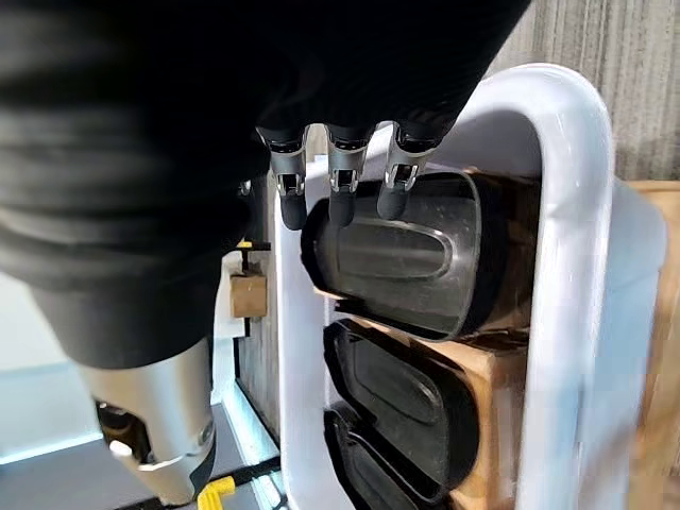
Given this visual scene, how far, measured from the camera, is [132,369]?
0.209ft

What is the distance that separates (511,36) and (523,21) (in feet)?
0.065

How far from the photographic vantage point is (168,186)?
0.168 ft

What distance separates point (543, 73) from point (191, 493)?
17.1 centimetres

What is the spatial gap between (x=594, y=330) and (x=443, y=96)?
3.49 inches

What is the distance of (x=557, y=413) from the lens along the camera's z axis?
0.110m

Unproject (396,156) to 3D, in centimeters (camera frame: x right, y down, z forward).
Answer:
(2.8, -4.5, 13.1)

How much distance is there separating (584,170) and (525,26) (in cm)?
47.6

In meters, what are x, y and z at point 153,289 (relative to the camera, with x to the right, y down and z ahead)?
(-0.029, 0.003, 0.058)

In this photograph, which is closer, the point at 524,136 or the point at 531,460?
the point at 531,460

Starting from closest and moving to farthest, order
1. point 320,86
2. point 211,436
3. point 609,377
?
point 320,86 < point 211,436 < point 609,377

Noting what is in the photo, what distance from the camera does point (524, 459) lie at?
0.120m

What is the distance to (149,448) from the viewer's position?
75 millimetres

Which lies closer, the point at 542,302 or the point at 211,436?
the point at 211,436

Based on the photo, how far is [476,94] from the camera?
0.458 feet

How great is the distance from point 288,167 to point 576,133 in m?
0.107

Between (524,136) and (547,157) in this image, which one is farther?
(524,136)

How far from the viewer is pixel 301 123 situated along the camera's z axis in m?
0.080

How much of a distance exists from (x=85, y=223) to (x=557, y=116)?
0.436 ft

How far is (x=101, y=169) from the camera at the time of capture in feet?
0.151

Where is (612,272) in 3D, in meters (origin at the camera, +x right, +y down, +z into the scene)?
(0.160, 0.001, 0.186)

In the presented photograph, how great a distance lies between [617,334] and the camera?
0.663 feet

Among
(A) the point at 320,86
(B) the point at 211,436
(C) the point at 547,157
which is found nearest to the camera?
(A) the point at 320,86
